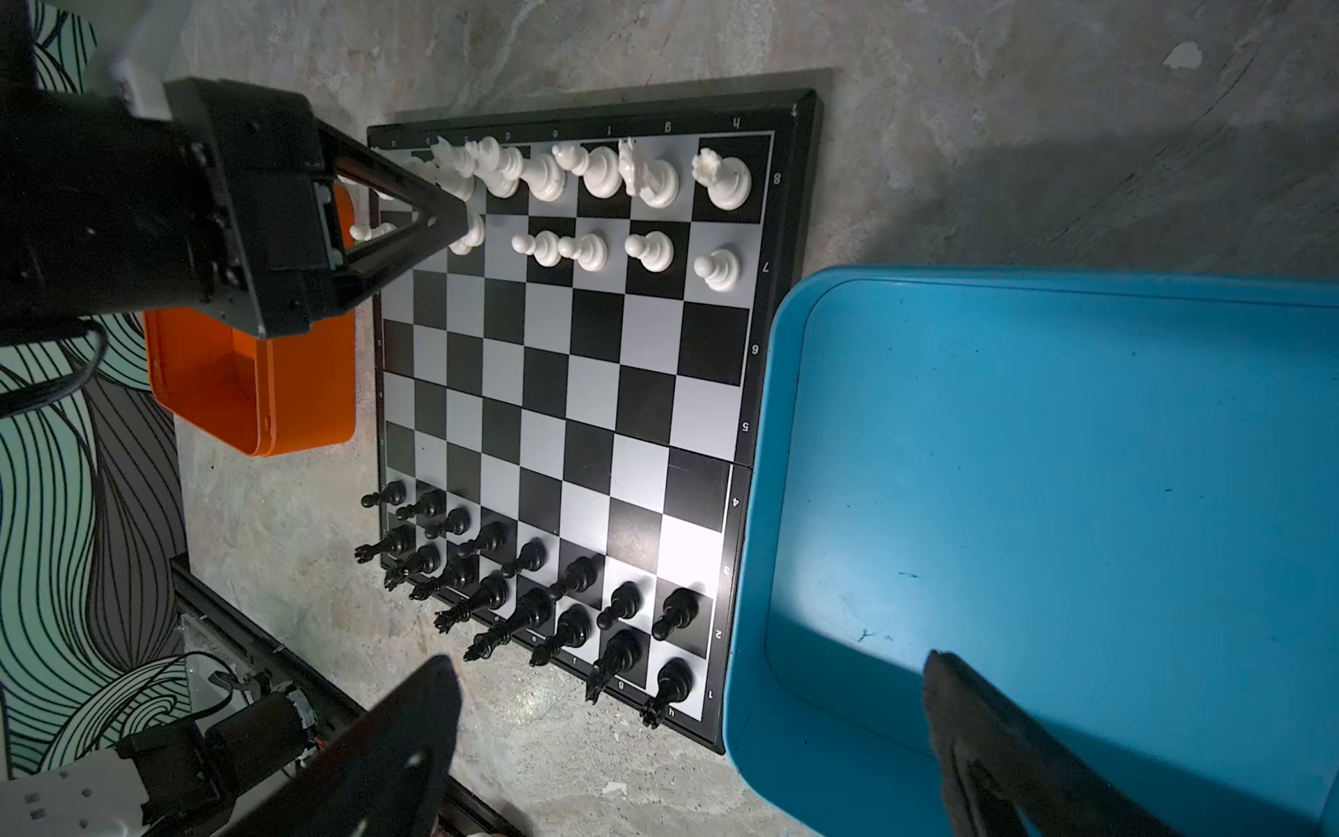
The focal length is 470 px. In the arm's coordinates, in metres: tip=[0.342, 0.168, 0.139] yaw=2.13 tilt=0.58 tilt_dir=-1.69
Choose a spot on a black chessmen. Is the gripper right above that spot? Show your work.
Black chessmen: pixel (676, 675)
Going straight down, the gripper lands at: (816, 501)
Offset right in the image ≈ -0.063 m
Offset up in the image ≈ -0.087 m
Image right, in the arm's axes = (cos(yaw), sin(yaw)) = (cos(2.13), sin(2.13)) = (-0.531, 0.848)
Image up, in the arm's axes = (-sin(yaw), cos(yaw)) = (-0.848, -0.531)
Move = offset right · image right + offset up · image up = -0.063 · (-0.531, 0.848) + (-0.087) · (-0.848, -0.531) = (0.107, -0.007) m
New position = tip + move = (0.342, 0.168) + (0.107, -0.007) = (0.449, 0.161) m
Distance to move = √(0.107² + (-0.007)²) = 0.107 m
Lined up (within 0.02 m)? 0.107 ≥ 0.02, so no
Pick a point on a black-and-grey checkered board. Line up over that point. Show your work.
Black-and-grey checkered board: pixel (569, 393)
Going straight down, the gripper lands at: (816, 501)
Offset right in the image ≈ -0.126 m
Offset up in the image ≈ 0.042 m
Image right, in the arm's axes = (cos(yaw), sin(yaw)) = (cos(2.13), sin(2.13)) = (-0.531, 0.848)
Image up, in the arm's axes = (-sin(yaw), cos(yaw)) = (-0.848, -0.531)
Move = offset right · image right + offset up · image up = -0.126 · (-0.531, 0.848) + 0.042 · (-0.848, -0.531) = (0.031, -0.129) m
New position = tip + move = (0.342, 0.168) + (0.031, -0.129) = (0.373, 0.039) m
Distance to move = √(0.031² + (-0.129)²) = 0.133 m
Lined up before moving (within 0.02 m)? 0.133 ≥ 0.02, so no
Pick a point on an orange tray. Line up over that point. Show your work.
Orange tray: pixel (267, 393)
Going straight down, the gripper lands at: (816, 501)
Offset right in the image ≈ -0.353 m
Offset up in the image ≈ 0.039 m
Image right, in the arm's axes = (cos(yaw), sin(yaw)) = (cos(2.13), sin(2.13)) = (-0.531, 0.848)
Image up, in the arm's axes = (-sin(yaw), cos(yaw)) = (-0.848, -0.531)
Move = offset right · image right + offset up · image up = -0.353 · (-0.531, 0.848) + 0.039 · (-0.848, -0.531) = (0.154, -0.320) m
New position = tip + move = (0.342, 0.168) + (0.154, -0.320) = (0.496, -0.152) m
Distance to move = √(0.154² + (-0.320)²) = 0.355 m
Lined up before moving (within 0.02 m)? 0.355 ≥ 0.02, so no
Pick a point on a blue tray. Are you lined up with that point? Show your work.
Blue tray: pixel (1048, 478)
Going straight down, the gripper lands at: (816, 501)
Offset right in the image ≈ 0.083 m
Offset up in the image ≈ 0.019 m
Image right, in the arm's axes = (cos(yaw), sin(yaw)) = (cos(2.13), sin(2.13)) = (-0.531, 0.848)
Image up, in the arm's axes = (-sin(yaw), cos(yaw)) = (-0.848, -0.531)
Move = offset right · image right + offset up · image up = 0.083 · (-0.531, 0.848) + 0.019 · (-0.848, -0.531) = (-0.060, 0.060) m
New position = tip + move = (0.342, 0.168) + (-0.060, 0.060) = (0.282, 0.228) m
Distance to move = √((-0.060)² + 0.060²) = 0.085 m
Lined up (within 0.02 m)? 0.085 ≥ 0.02, so no
